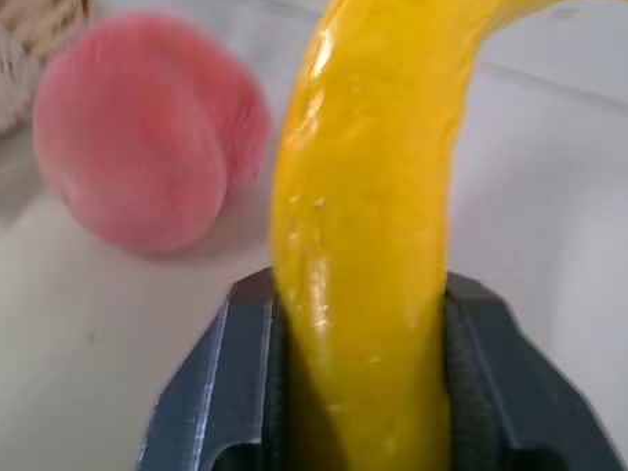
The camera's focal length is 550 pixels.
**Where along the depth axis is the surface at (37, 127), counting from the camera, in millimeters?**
157 millimeters

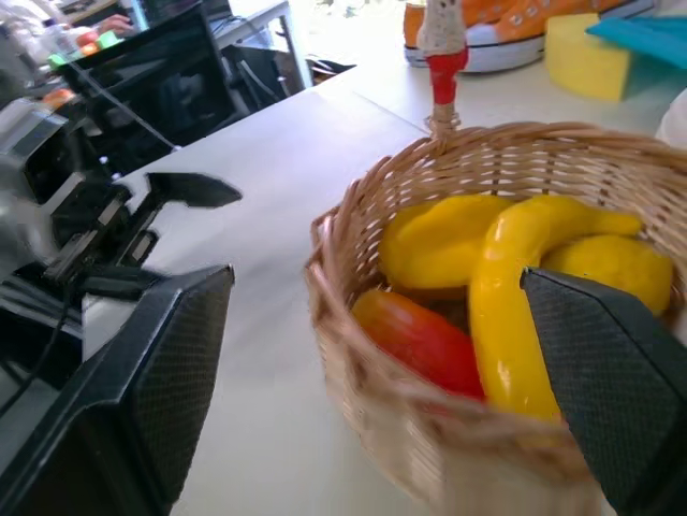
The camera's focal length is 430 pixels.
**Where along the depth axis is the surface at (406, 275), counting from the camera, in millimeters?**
246 millimeters

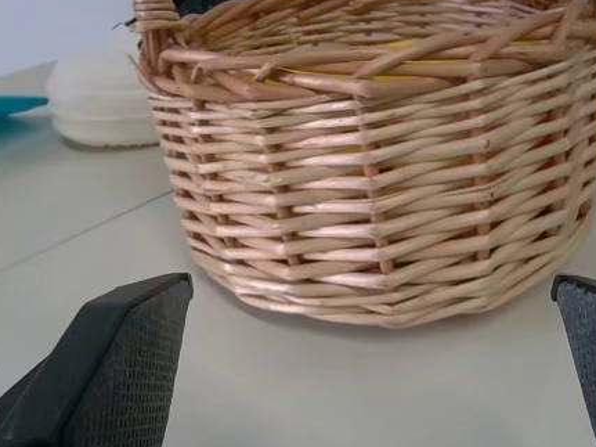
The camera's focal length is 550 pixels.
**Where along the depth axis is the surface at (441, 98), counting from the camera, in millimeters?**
167 millimeters

